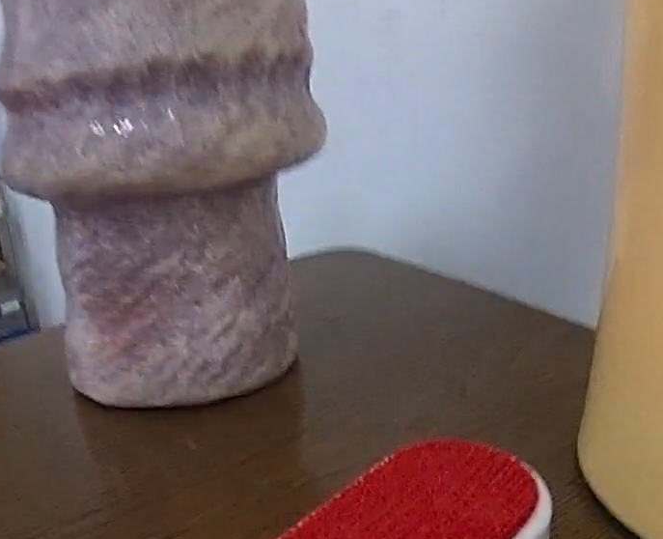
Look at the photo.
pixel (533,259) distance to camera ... 48.0 cm
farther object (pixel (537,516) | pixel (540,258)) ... pixel (540,258)
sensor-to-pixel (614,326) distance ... 21.6 cm
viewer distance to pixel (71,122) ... 24.5 cm
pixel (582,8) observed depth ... 40.5 cm
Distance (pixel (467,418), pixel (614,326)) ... 8.3 cm
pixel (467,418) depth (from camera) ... 27.8 cm
